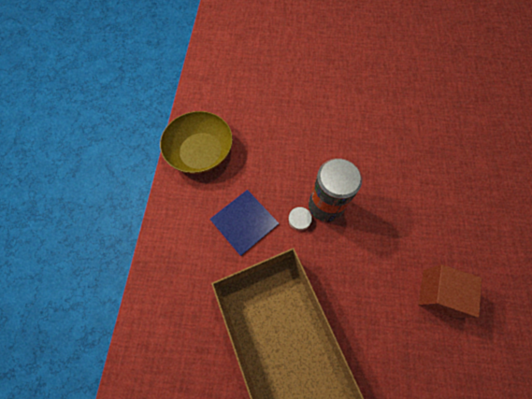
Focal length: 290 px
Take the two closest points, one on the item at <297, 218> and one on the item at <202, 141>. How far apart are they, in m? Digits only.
0.156
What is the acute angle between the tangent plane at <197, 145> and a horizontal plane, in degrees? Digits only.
0
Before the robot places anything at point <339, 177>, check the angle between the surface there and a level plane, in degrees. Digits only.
0
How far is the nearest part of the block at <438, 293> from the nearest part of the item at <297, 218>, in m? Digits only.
0.206
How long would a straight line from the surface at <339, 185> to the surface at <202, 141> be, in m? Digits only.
0.306
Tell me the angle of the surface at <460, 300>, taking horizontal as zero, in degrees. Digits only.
0
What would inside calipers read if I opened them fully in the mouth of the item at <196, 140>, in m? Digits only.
0.133
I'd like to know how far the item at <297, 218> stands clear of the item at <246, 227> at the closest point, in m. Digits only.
0.019
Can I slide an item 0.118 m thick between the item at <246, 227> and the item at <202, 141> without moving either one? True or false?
false
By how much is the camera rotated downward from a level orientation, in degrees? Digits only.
68
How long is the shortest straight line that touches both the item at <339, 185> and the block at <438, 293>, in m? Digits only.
0.163
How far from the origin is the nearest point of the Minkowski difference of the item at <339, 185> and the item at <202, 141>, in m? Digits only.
0.169
